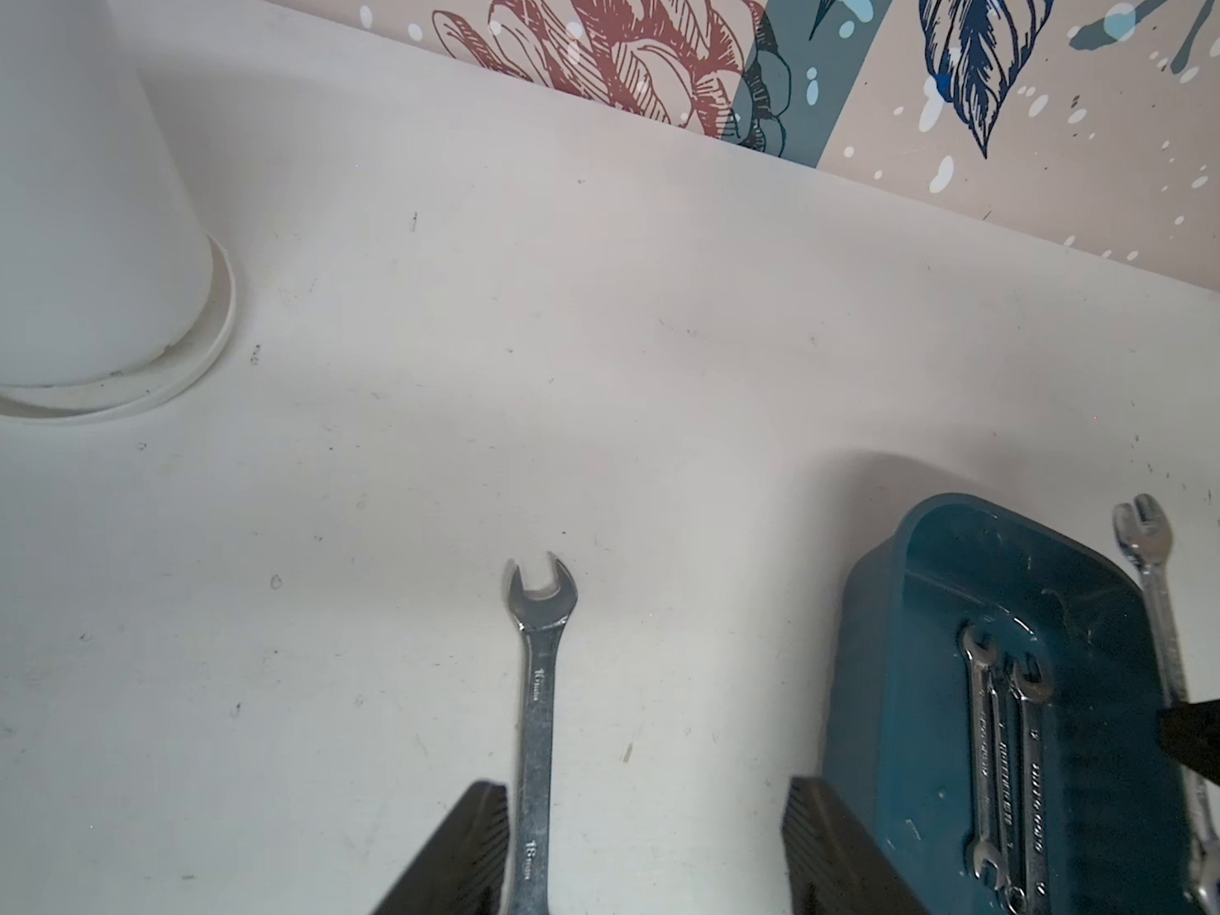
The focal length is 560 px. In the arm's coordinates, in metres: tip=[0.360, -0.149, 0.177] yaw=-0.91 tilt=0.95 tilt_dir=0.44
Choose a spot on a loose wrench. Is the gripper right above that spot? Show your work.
Loose wrench: pixel (531, 729)
Spot straight below the gripper: (540, 784)
Offset right in the image ≈ -0.006 m
Offset up in the image ≈ 0.020 m
Image right, in the arm's axes = (cos(yaw), sin(yaw)) = (cos(-0.91), sin(-0.91)) = (0.614, -0.790)
Image up, in the arm's axes = (-sin(yaw), cos(yaw)) = (0.790, 0.614)
Move = offset right × image right + offset up × image up = -0.006 × (0.614, -0.790) + 0.020 × (0.790, 0.614) = (0.012, 0.017) m
New position = tip + move = (0.360, -0.149) + (0.012, 0.017) = (0.372, -0.132) m
Distance to move = √(0.012² + 0.017²) = 0.021 m
Lined up (within 0.02 m)? 0.021 ≥ 0.02, so no
